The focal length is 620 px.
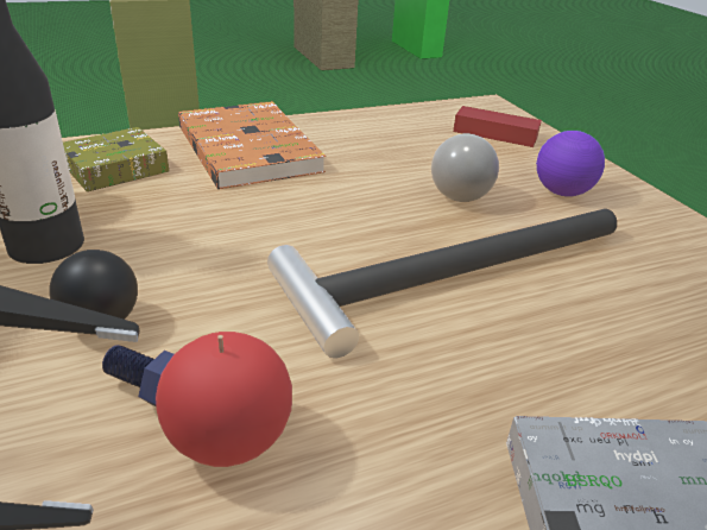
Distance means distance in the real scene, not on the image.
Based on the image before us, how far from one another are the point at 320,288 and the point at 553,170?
0.298 m

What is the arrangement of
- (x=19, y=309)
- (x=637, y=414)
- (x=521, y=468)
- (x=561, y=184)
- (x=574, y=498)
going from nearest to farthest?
1. (x=19, y=309)
2. (x=574, y=498)
3. (x=521, y=468)
4. (x=637, y=414)
5. (x=561, y=184)

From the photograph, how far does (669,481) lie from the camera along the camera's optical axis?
32.6cm

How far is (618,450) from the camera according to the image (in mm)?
341

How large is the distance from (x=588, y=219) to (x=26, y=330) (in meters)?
0.466

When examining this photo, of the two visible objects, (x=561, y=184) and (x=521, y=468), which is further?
(x=561, y=184)

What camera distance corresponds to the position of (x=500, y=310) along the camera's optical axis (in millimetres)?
479

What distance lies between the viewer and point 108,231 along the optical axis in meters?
0.545

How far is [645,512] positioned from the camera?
1.015 ft

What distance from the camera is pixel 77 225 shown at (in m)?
0.513

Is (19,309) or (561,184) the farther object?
(561,184)

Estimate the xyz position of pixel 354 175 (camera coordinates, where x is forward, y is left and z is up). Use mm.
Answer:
(662, -1, 96)

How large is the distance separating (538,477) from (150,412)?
229mm

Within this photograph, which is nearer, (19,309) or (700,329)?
(19,309)

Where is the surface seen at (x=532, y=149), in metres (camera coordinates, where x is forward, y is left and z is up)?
(0.746, -0.217, 0.140)

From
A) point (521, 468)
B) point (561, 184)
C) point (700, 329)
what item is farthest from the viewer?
point (561, 184)

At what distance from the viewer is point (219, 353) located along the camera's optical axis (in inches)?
12.76

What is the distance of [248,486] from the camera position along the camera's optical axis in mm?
338

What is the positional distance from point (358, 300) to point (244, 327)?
0.087 metres

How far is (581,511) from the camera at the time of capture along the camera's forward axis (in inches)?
12.13

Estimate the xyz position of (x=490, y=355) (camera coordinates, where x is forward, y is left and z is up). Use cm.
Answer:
(43.5, -9.6, -6.4)

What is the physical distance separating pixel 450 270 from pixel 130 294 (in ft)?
0.797

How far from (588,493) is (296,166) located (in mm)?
436
